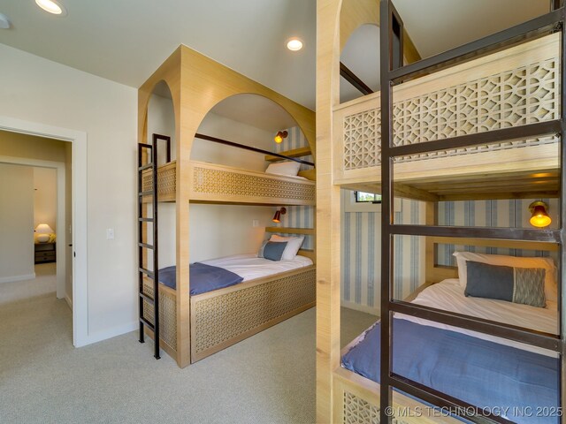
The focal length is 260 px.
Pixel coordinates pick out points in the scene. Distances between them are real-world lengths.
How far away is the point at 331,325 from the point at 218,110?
3418 mm

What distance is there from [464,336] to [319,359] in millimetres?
883

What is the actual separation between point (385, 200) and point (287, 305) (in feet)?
8.70

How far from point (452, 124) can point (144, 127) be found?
10.2ft

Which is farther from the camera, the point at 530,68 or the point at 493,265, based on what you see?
the point at 493,265

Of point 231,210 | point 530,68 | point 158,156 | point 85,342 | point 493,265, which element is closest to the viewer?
point 530,68

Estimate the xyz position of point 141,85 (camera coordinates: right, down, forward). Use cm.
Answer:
(-163, -145, 292)

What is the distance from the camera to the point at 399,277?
327 cm

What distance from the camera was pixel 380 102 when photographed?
41.5 inches

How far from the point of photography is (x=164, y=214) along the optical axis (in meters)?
3.33

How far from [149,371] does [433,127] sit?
272 centimetres

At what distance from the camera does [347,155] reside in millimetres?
1236

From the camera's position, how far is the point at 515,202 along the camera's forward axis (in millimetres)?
2514

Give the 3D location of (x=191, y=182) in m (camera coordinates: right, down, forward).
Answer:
(-0.82, -0.27, 2.29)

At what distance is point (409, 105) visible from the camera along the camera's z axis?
104cm

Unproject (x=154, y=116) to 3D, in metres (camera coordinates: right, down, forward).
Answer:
(-1.62, -1.21, 3.22)

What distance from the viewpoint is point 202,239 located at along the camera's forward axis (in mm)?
3742

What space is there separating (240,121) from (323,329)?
12.1 feet

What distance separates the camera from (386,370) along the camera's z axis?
3.22 ft

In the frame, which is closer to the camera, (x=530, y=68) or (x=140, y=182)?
(x=530, y=68)

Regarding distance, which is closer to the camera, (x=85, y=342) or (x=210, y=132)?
(x=85, y=342)

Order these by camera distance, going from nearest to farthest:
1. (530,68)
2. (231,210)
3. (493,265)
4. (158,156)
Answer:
(530,68) < (493,265) < (158,156) < (231,210)

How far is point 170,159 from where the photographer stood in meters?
3.18
